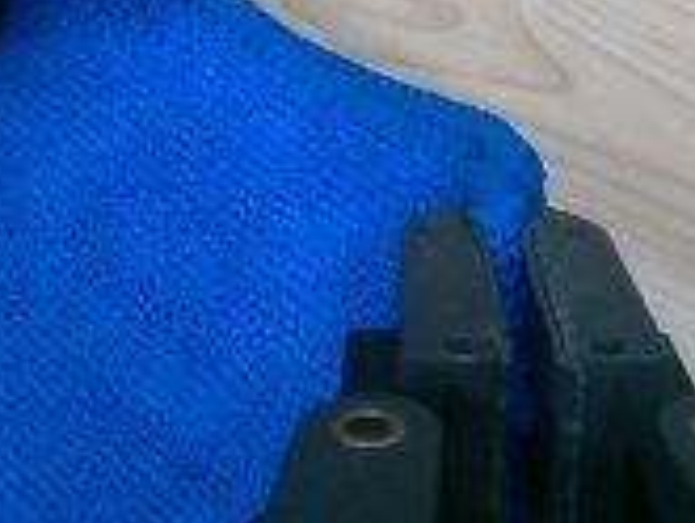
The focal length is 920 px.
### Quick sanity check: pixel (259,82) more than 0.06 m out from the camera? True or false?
true

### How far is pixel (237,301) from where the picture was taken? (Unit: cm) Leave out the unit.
11.7

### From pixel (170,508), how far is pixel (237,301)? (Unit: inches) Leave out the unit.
1.0

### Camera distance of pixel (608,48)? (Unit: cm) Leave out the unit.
16.2

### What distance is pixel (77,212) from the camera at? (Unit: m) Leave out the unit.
0.128

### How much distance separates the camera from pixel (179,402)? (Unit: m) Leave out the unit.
0.117

